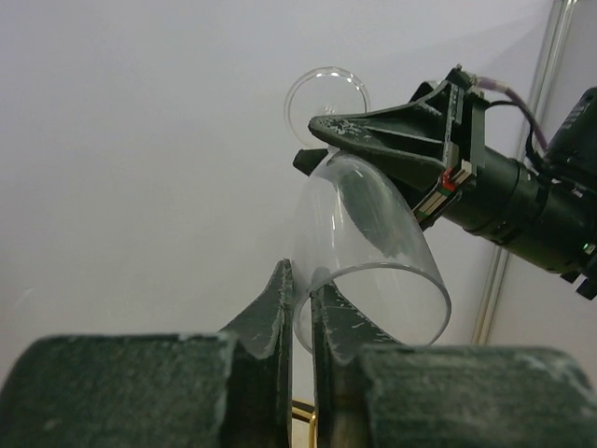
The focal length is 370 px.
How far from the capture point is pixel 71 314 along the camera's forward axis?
521mm

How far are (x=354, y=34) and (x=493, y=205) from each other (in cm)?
49.9

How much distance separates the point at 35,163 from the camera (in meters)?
0.464

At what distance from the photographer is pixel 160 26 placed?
1.611 feet

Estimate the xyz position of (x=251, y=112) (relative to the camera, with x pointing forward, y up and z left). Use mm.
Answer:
(574, 176, 82)

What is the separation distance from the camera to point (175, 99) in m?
0.521

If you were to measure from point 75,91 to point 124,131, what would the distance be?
2.88 inches

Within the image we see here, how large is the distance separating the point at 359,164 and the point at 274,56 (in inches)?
17.48

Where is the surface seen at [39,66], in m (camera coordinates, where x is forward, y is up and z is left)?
(0.443, 0.194, 0.324)

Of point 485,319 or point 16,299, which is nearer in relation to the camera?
point 16,299

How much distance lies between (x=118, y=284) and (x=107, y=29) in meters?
0.350

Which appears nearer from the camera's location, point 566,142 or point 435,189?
point 435,189

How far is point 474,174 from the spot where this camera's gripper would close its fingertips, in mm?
124

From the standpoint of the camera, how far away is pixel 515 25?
786 mm

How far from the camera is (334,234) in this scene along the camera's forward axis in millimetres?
136

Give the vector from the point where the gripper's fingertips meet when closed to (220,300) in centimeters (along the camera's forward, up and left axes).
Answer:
(47.0, -10.9, 14.2)

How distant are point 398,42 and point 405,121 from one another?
20.32 inches

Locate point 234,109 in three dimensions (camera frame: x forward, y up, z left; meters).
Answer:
(0.561, 0.177, 0.106)

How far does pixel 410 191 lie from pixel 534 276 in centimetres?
77.5

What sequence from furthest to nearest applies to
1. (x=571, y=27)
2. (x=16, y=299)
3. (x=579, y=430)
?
(x=571, y=27) → (x=16, y=299) → (x=579, y=430)

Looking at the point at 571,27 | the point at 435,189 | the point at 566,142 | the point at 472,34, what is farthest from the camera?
the point at 571,27

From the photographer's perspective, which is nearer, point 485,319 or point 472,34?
point 472,34

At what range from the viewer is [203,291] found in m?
0.604

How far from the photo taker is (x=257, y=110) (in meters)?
0.578

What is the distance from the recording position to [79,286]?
1.702 feet

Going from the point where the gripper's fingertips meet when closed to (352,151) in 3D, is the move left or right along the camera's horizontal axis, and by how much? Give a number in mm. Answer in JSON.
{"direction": "right", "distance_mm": 28}

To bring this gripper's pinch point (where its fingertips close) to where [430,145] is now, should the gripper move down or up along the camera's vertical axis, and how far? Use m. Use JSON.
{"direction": "up", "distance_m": 0.067}
